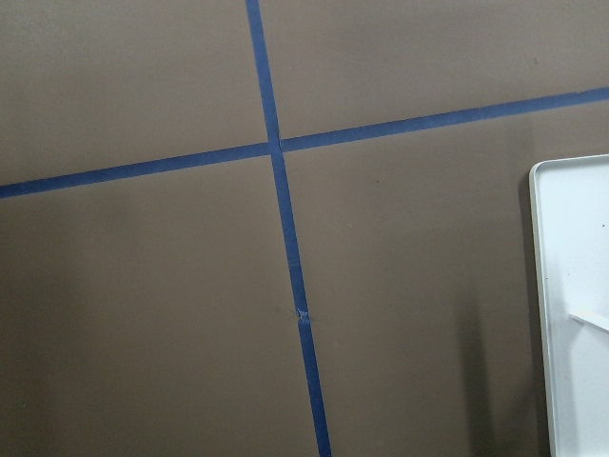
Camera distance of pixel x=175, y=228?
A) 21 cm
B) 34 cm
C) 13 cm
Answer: B) 34 cm
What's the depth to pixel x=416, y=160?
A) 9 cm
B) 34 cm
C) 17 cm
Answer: B) 34 cm
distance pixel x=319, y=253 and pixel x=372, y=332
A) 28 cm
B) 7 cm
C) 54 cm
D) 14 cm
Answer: B) 7 cm
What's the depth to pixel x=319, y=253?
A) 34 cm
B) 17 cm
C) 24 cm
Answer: A) 34 cm
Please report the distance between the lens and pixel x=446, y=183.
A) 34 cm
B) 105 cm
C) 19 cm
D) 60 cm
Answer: A) 34 cm
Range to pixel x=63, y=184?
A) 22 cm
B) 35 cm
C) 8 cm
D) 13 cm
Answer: B) 35 cm
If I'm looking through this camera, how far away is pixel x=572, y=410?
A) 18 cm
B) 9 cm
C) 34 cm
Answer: C) 34 cm
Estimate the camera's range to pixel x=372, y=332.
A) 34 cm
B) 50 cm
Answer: A) 34 cm
